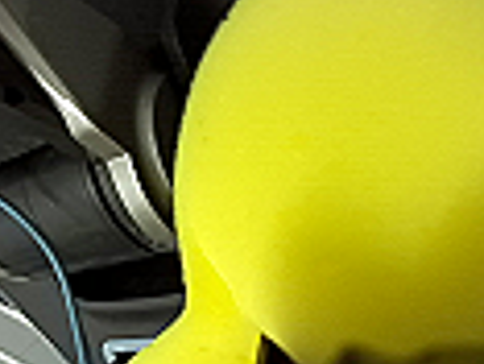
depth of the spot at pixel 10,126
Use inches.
7in
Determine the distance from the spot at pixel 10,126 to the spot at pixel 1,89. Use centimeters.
2cm
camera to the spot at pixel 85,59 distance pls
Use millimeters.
179mm
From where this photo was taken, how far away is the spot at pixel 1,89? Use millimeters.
155mm
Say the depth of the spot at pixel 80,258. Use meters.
0.23m
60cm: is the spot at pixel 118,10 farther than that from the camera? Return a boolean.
false
